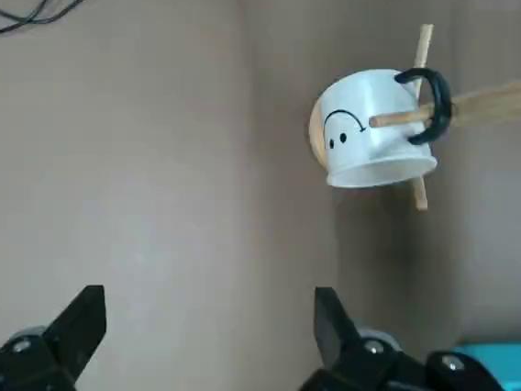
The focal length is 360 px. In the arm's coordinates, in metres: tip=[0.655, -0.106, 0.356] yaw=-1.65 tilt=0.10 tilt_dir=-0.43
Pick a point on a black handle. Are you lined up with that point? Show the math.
Black handle: pixel (440, 88)
Going straight down, the gripper lands at: (221, 203)
Gap right in the image: about 0.172 m
Gap up in the image: about 0.113 m
Image right, in the arm's axes = (cos(yaw), sin(yaw)) = (cos(-1.65), sin(-1.65)) = (-0.079, -0.997)
Image up, in the arm's axes = (-sin(yaw), cos(yaw)) = (0.997, -0.079)
Move = gap right * image right + gap up * image up = 0.172 * (-0.079, -0.997) + 0.113 * (0.997, -0.079) = (0.099, -0.180) m
Goal = tip + move = (0.655, -0.106) + (0.099, -0.180) = (0.754, -0.286) m
Distance to move = sqrt(0.099^2 + (-0.180)^2) = 0.205 m
Lined up (within 0.02 m)? 0.205 >= 0.02, so no
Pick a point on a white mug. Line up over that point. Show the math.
White mug: pixel (367, 156)
Going straight down, the gripper lands at: (221, 203)
Gap right in the image: about 0.123 m
Gap up in the image: about 0.061 m
Image right, in the arm's axes = (cos(yaw), sin(yaw)) = (cos(-1.65), sin(-1.65)) = (-0.079, -0.997)
Image up, in the arm's axes = (-sin(yaw), cos(yaw)) = (0.997, -0.079)
Move = gap right * image right + gap up * image up = 0.123 * (-0.079, -0.997) + 0.061 * (0.997, -0.079) = (0.051, -0.127) m
Goal = tip + move = (0.655, -0.106) + (0.051, -0.127) = (0.706, -0.233) m
Distance to move = sqrt(0.051^2 + (-0.127)^2) = 0.137 m
Lined up before the move (within 0.02 m)? 0.137 >= 0.02, so no
